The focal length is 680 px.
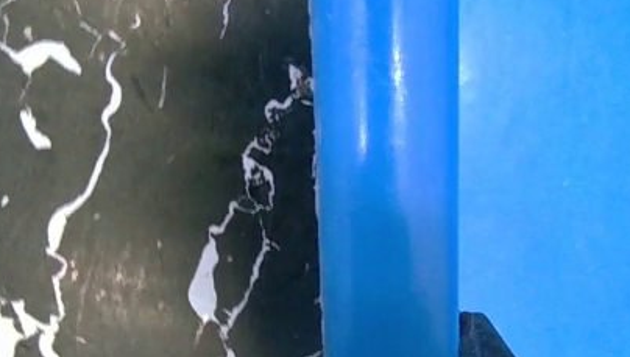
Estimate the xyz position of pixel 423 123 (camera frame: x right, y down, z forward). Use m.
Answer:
(0.015, -0.007, 0.090)

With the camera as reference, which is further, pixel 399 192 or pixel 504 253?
pixel 504 253

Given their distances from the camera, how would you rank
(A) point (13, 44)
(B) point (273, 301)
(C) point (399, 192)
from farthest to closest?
(B) point (273, 301), (A) point (13, 44), (C) point (399, 192)

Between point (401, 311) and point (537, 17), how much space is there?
0.14 m

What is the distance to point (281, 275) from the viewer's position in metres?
0.22

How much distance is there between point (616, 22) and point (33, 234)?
0.610ft

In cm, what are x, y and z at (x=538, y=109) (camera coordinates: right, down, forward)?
(7.1, -2.2, 20.9)

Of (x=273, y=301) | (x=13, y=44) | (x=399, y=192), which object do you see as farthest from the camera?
(x=273, y=301)

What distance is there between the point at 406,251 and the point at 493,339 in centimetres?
3.5

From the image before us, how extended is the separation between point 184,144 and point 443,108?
0.13 meters

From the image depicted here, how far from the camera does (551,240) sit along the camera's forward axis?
0.22 metres

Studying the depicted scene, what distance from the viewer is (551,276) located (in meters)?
0.22

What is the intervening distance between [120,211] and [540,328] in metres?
0.14

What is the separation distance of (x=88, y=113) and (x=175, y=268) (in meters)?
0.05

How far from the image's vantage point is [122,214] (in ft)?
0.70

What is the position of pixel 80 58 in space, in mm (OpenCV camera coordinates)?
(-62, -32, 204)

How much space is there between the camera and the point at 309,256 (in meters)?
0.22

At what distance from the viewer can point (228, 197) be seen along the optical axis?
21.6 centimetres

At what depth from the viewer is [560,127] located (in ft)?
0.69

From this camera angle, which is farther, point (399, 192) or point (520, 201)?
point (520, 201)

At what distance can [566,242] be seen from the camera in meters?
0.22

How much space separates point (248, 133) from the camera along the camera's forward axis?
213 mm
